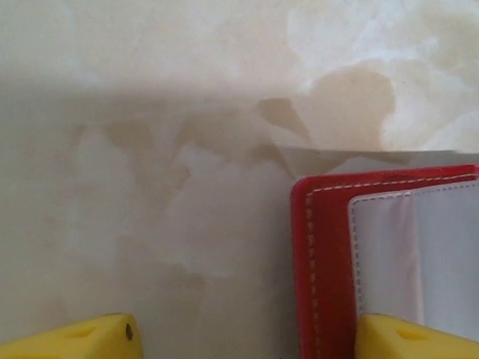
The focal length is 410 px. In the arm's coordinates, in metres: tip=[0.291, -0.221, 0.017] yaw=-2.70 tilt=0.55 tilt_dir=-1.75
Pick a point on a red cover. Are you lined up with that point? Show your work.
Red cover: at (322, 197)
Where the gripper would land: (236, 322)
Error right in the picture: about 0.017 m
Error up in the picture: about 0.032 m
Picture right, in the arm's axes = (cos(yaw), sin(yaw)) = (cos(-2.70), sin(-2.70)) = (-0.904, -0.427)
Picture up, in the arm's axes = (-sin(yaw), cos(yaw)) = (0.427, -0.904)
Move = error right * picture right + error up * picture up = 0.017 * (-0.904, -0.427) + 0.032 * (0.427, -0.904) = (-0.002, -0.036) m
Target = tip + move = (0.291, -0.221) + (-0.002, -0.036) = (0.289, -0.257) m
Distance to move = sqrt((-0.002)^2 + (-0.036)^2) = 0.036 m
Lined up (within 0.02 m)? 0.036 >= 0.02, so no
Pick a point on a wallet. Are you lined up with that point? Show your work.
Wallet: at (461, 250)
Where the gripper would land: (236, 322)
Error right in the picture: about 0.063 m
Error up in the picture: about 0.016 m
Picture right, in the arm's axes = (cos(yaw), sin(yaw)) = (cos(-2.70), sin(-2.70)) = (-0.904, -0.427)
Picture up, in the arm's axes = (-sin(yaw), cos(yaw)) = (0.427, -0.904)
Move = error right * picture right + error up * picture up = 0.063 * (-0.904, -0.427) + 0.016 * (0.427, -0.904) = (-0.050, -0.041) m
Target = tip + move = (0.291, -0.221) + (-0.050, -0.041) = (0.241, -0.262) m
Distance to move = sqrt((-0.050)^2 + (-0.041)^2) = 0.065 m
Lined up (within 0.02 m)? 0.065 >= 0.02, so no
